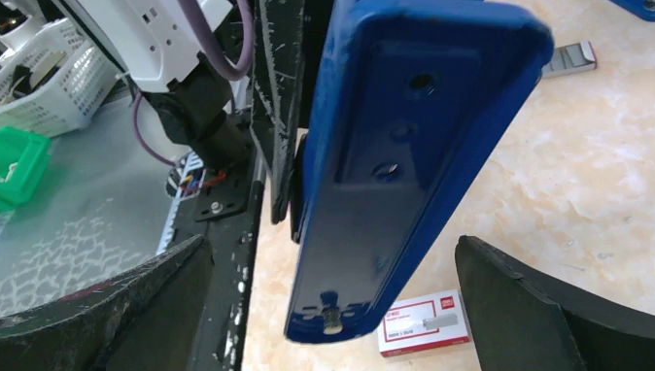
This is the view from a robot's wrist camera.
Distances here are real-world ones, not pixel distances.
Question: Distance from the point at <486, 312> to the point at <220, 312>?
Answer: 34.8 cm

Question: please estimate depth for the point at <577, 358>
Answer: 7.1 cm

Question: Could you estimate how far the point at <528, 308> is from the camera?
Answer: 9.0 cm

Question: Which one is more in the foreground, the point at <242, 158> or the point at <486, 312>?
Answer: the point at <486, 312>

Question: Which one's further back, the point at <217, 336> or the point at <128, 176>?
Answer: the point at <128, 176>

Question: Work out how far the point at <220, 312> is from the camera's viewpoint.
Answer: 41.7 cm

